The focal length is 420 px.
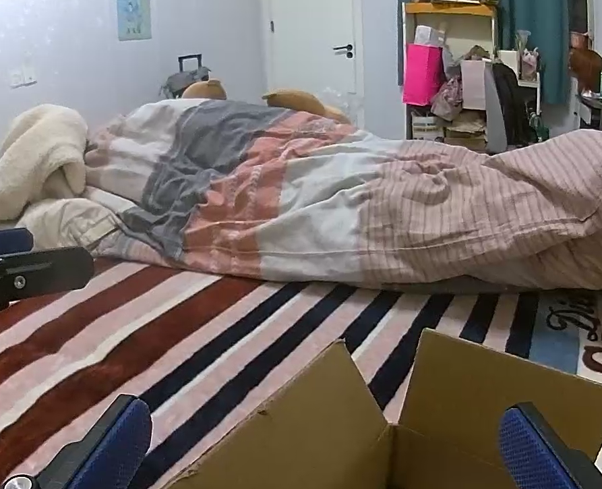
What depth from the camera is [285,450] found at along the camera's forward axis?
191 millimetres

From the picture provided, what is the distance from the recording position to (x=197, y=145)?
2.778 ft

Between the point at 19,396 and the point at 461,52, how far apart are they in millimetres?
2931

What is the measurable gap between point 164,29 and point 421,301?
2788 millimetres

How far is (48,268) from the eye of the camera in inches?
5.79

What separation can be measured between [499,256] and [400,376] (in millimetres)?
197

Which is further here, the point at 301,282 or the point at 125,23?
the point at 125,23

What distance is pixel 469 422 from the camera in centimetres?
21.7

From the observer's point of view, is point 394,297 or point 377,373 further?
point 394,297

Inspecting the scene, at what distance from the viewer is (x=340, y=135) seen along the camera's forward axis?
0.847 meters

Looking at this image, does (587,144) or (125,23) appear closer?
(587,144)

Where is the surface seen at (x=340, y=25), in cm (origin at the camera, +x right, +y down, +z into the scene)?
(29.7, -176.4, 299.5)

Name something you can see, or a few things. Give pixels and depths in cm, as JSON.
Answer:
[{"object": "open cardboard box", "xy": [295, 471], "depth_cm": 19.1}]

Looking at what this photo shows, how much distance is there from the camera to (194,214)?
2.389 ft

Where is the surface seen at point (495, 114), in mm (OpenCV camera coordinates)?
(921, -643, 1782)

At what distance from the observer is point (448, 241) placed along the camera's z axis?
0.516m

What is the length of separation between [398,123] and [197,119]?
247.0 cm

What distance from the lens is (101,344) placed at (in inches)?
20.22
